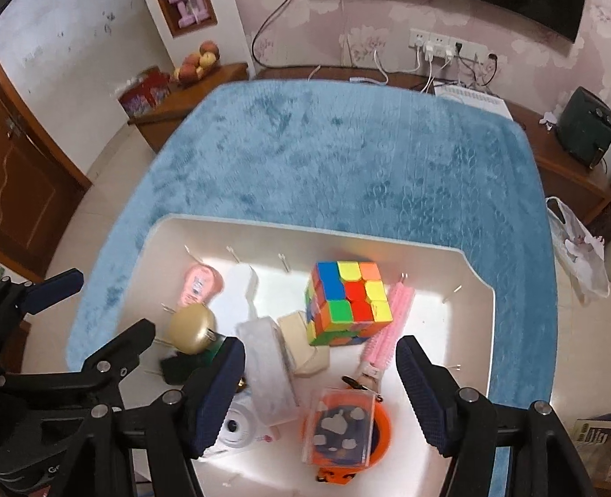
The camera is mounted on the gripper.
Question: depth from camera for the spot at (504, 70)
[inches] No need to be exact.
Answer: 29in

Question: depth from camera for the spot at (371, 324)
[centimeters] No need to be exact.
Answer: 20cm

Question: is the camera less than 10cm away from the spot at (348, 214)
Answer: Nope

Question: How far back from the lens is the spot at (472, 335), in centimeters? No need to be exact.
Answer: 18cm

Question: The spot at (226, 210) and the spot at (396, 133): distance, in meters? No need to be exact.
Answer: 0.27m

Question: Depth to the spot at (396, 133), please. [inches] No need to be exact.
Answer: 15in

